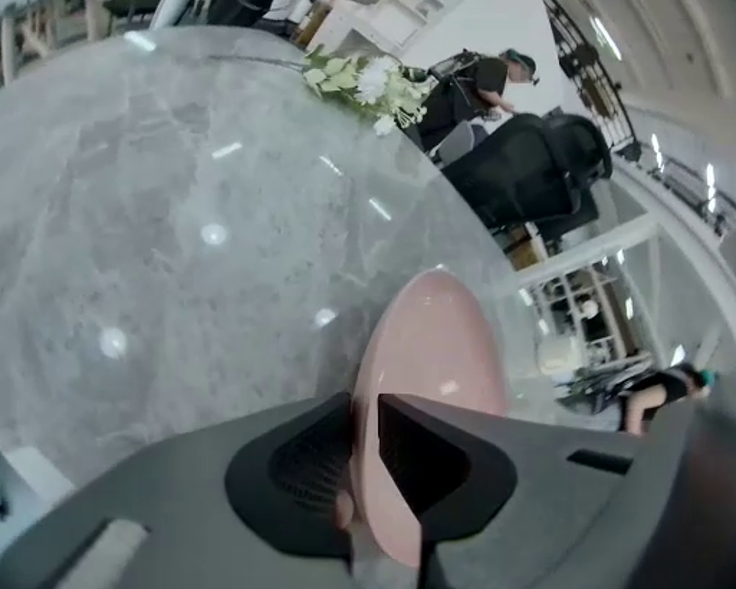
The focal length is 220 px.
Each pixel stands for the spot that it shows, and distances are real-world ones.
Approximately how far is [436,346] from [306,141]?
10.48 inches

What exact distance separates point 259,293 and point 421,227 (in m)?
0.243

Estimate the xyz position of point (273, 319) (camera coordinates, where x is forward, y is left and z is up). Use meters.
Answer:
(0.139, 0.063, -0.017)

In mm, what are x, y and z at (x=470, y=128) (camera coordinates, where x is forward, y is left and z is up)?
(1000, -600, 963)

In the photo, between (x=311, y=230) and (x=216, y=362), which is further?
(x=311, y=230)

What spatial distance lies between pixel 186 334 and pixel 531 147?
0.789 meters

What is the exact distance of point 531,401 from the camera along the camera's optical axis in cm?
36.2

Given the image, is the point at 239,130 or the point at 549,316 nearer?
the point at 239,130

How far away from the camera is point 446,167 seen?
2.159 ft

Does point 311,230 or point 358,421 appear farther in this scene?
point 311,230

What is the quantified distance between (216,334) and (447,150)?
153.4 cm

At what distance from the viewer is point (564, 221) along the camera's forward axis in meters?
1.134

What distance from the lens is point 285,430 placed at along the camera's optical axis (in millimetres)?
67

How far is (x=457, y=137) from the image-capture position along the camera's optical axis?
1.088 metres

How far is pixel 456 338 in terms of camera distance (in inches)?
8.37

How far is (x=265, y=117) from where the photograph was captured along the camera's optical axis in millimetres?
188

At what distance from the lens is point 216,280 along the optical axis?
12.2cm
